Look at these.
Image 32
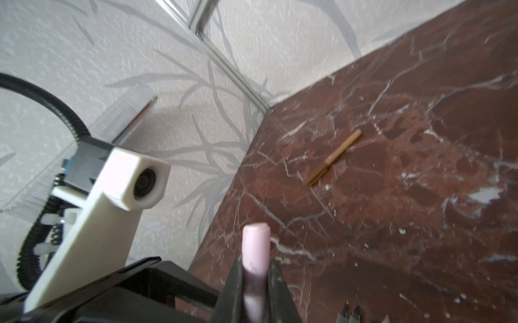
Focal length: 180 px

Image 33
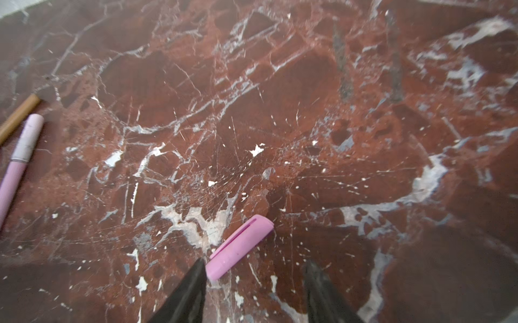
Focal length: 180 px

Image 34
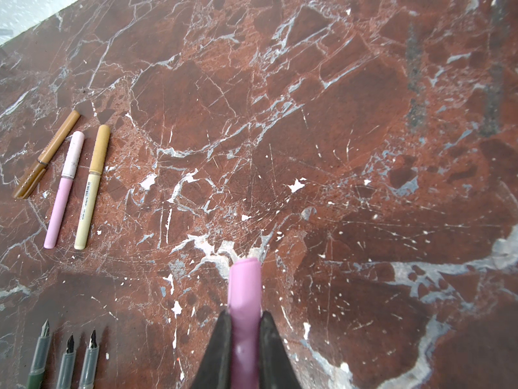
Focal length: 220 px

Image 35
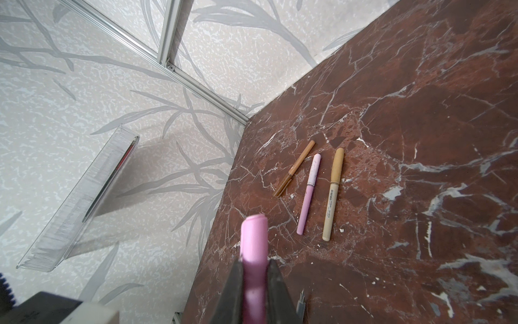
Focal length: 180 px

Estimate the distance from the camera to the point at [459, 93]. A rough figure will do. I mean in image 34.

171 millimeters

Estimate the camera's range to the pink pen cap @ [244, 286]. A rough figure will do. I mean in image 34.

88 millimeters

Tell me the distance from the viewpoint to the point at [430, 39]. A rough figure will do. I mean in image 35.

266 millimeters

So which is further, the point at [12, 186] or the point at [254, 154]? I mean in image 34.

The point at [12, 186]

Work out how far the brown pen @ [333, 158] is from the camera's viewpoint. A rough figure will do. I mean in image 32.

339 millimeters

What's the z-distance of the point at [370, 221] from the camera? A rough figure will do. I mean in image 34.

164 millimeters

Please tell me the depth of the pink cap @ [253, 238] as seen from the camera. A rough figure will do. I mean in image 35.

88 millimeters

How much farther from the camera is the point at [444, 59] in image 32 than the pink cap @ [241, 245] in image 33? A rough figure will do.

156 millimeters

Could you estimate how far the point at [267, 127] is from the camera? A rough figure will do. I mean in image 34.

206 millimeters

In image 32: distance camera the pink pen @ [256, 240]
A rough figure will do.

81 millimeters

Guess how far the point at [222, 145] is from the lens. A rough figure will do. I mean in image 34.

215 millimeters

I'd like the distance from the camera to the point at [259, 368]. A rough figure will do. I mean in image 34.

72 millimeters

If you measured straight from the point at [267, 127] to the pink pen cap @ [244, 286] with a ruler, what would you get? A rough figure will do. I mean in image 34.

152 millimeters

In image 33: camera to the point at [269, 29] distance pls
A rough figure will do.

216 millimeters

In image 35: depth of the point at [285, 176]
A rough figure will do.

395 millimeters

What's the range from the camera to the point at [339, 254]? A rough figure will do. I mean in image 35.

245 millimeters

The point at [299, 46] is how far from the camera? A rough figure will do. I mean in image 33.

200 millimeters

